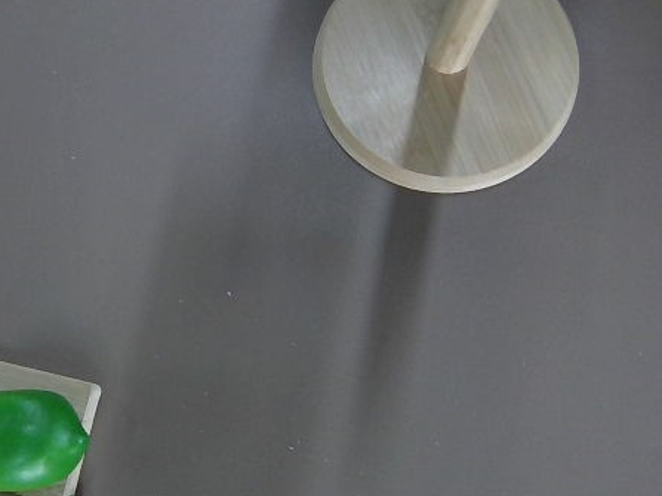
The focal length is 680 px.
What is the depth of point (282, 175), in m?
0.393
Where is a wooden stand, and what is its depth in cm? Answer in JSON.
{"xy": [446, 58], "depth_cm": 37.2}
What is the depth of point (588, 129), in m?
0.389
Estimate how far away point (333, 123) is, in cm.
39.0
